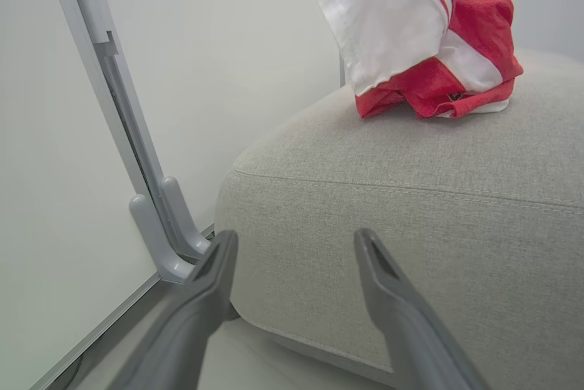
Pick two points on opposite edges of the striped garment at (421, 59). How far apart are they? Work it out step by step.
Physical size ≈ 17.4 cm
Endpoints: (342, 59), (516, 59)
Size in pixels = 516 - 342 = 174 px
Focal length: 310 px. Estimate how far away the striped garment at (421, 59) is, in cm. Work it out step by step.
Distance from the camera = focal length * physical size / size in pixels = 310 * 17.4 / 174 = 31.0 cm
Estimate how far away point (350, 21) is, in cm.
32.1
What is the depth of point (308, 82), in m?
1.146
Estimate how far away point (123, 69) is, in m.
0.504
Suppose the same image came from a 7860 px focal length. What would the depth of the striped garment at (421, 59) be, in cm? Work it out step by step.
Distance from the camera = focal length * physical size / size in pixels = 7860 * 17.4 / 174 = 786.0 cm
